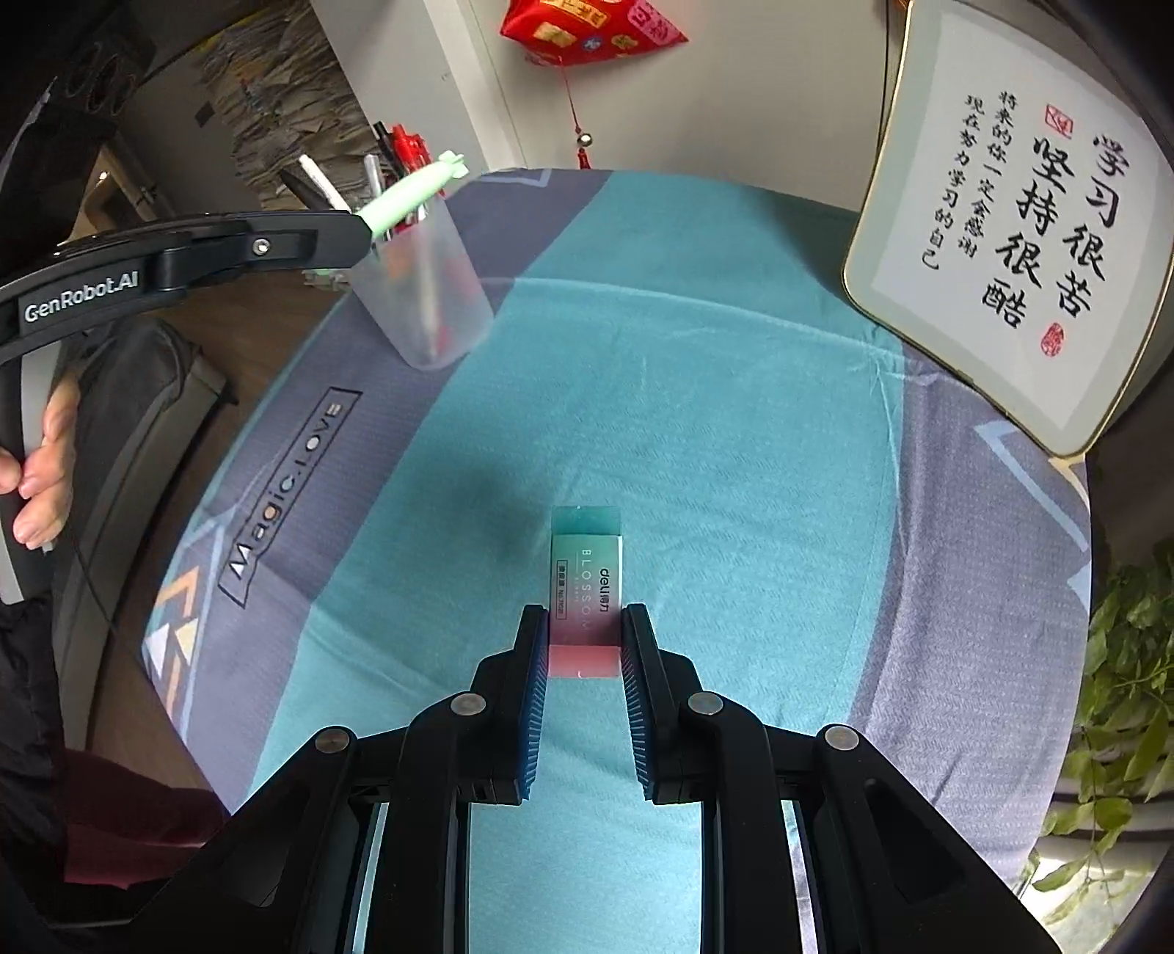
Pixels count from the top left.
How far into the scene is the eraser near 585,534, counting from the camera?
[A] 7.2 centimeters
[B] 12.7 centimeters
B
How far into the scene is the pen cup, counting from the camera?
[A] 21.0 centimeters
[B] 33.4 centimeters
A
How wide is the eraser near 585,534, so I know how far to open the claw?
1.9 centimeters
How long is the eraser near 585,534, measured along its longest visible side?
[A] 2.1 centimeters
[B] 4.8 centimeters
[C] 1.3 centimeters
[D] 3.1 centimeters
B
